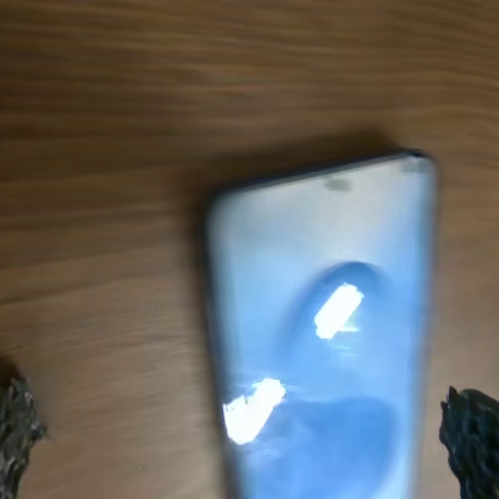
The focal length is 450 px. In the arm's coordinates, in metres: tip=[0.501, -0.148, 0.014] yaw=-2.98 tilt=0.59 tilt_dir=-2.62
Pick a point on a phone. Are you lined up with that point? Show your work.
Phone: pixel (319, 234)
Where the gripper would land: (182, 352)
Offset right in the image ≈ 0.036 m
Offset up in the image ≈ 0.030 m
Image right, in the arm's axes = (cos(yaw), sin(yaw)) = (cos(-2.98), sin(-2.98)) = (-0.987, -0.161)
Image up, in the arm's axes = (-sin(yaw), cos(yaw)) = (0.161, -0.987)
Move = offset right * image right + offset up * image up = 0.036 * (-0.987, -0.161) + 0.030 * (0.161, -0.987) = (-0.031, -0.035) m
Target = tip + move = (0.501, -0.148) + (-0.031, -0.035) = (0.470, -0.183) m
Distance to move = sqrt((-0.031)^2 + (-0.035)^2) = 0.047 m
Lined up (within 0.02 m)? 0.047 >= 0.02, so no
